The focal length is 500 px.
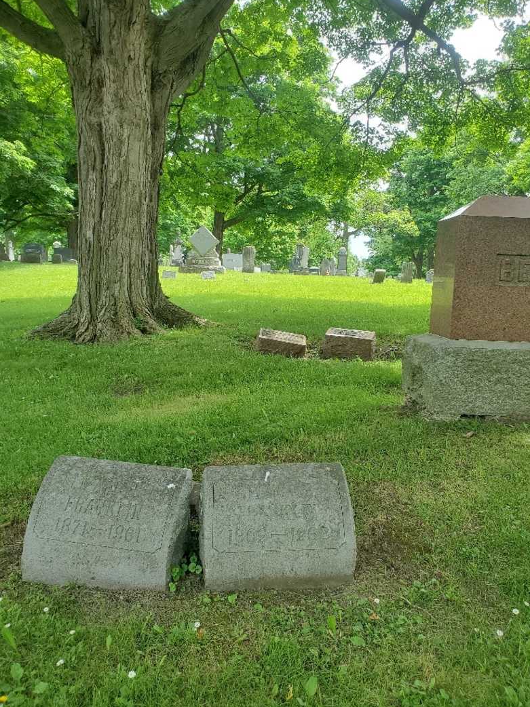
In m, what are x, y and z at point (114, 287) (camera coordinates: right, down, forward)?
(-2.42, -1.06, 8.00)

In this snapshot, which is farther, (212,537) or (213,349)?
(213,349)

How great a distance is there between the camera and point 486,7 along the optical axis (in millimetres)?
10695

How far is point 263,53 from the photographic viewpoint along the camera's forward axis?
12.1m

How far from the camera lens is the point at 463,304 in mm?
4791

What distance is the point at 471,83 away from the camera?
10.9 metres

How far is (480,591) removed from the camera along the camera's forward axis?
109 inches

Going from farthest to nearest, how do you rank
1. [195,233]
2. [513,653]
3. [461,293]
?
[195,233] → [461,293] → [513,653]

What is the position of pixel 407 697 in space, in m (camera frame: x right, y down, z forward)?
(0.60, 1.45, 2.12)

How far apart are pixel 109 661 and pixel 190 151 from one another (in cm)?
1338

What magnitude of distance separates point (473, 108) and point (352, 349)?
7.62 meters

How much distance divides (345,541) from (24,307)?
41.0 ft

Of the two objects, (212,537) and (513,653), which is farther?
(212,537)

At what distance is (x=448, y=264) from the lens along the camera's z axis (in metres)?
4.88

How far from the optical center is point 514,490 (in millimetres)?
3700

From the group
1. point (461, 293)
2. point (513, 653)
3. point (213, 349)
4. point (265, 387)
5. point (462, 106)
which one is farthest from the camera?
point (462, 106)

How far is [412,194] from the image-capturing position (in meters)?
38.8

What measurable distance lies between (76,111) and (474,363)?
706 centimetres

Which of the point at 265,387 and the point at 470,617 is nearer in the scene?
the point at 470,617

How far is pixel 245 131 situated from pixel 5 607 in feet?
41.1

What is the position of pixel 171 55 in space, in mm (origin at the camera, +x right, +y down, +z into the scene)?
(-1510, -4811, 7996)

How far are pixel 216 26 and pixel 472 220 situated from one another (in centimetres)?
612

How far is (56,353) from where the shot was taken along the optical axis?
7.22m
